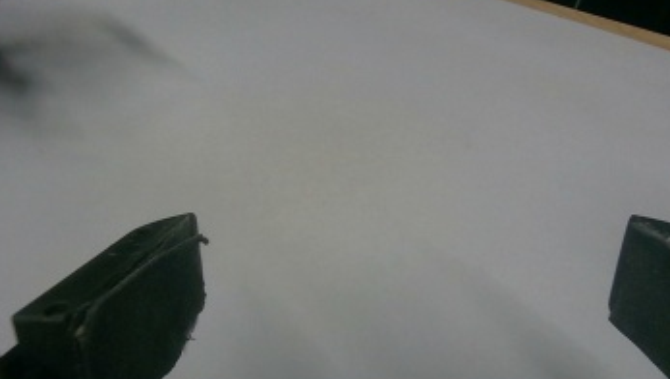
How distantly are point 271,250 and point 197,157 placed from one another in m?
0.087

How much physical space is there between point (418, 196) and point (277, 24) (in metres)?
0.258

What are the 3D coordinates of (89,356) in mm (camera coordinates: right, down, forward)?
(-33, 23, 58)

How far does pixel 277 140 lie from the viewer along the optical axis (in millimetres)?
259

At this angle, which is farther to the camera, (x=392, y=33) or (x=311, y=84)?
(x=392, y=33)

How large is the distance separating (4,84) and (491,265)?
348 millimetres

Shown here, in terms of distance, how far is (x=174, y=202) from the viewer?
0.220 meters

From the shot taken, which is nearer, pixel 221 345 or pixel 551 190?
pixel 221 345

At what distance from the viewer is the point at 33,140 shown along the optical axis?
26.4 centimetres

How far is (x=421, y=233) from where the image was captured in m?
0.199

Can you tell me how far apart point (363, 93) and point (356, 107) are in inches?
0.75

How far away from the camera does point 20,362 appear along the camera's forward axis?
0.189ft

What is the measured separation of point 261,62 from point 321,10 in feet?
0.408

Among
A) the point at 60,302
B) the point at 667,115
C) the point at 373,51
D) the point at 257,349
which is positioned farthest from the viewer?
the point at 373,51

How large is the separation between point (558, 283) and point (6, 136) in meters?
0.318

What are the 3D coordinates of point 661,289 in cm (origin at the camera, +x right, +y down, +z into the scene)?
(5.9, 1.8, 7.1)

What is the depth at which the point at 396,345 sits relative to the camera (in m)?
0.156

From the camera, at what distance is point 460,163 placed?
239mm

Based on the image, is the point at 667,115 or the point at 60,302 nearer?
the point at 60,302

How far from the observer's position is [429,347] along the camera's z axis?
15.5cm

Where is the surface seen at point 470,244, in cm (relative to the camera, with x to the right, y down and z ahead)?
(6.4, 2.6, 19.3)

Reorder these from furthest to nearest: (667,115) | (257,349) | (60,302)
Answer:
(667,115) → (257,349) → (60,302)

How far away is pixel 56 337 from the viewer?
5.6cm
